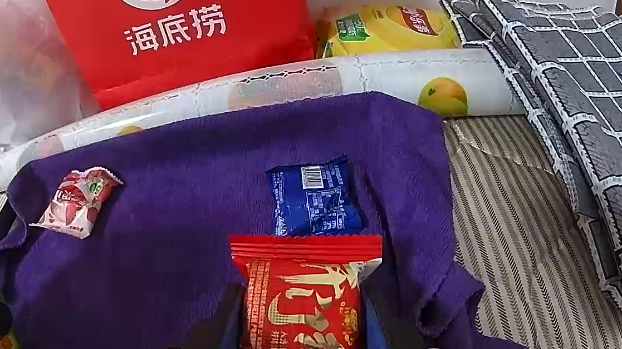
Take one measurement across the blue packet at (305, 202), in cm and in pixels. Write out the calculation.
Real span ≈ 4.7 cm
Edge pixels: (274, 208), (355, 194)
Apparent span = sqrt((355 - 274)^2 + (208 - 194)^2) = 82 px
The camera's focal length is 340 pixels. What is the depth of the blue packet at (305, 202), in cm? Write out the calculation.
Depth = focal length * real span / apparent span = 340 * 4.7 / 82 = 19.5 cm
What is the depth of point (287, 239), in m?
0.122
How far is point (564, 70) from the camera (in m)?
0.166
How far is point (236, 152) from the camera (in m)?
0.244
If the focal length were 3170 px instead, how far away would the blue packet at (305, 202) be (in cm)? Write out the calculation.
Depth = focal length * real span / apparent span = 3170 * 4.7 / 82 = 181.7 cm
